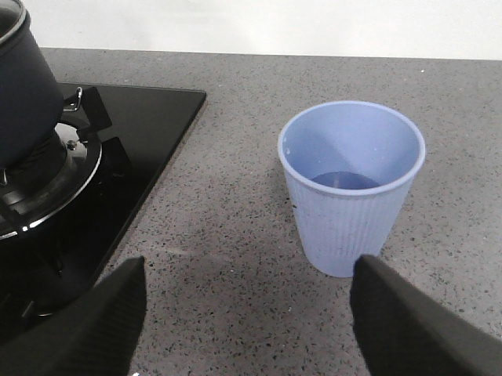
Query: Quick one: gripper-relative move to the pot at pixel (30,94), all three components?
Result: 0.175 m left, 0.027 m up and 0.215 m forward
Query: Is the gripper pointing at the light blue cup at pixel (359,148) tightly enough, meaning within 0.03 m?
Result: no
Query: According to the camera on the gripper, do we move up or down to point at the lid?
Result: up
Query: camera to the light blue cup distance pls
Result: about 0.262 m
Query: What's the remaining forward stroke to the lid?
Result: about 0.249 m
Query: what sideways move puts the gripper in line with the lid?
Result: 0.194 m left
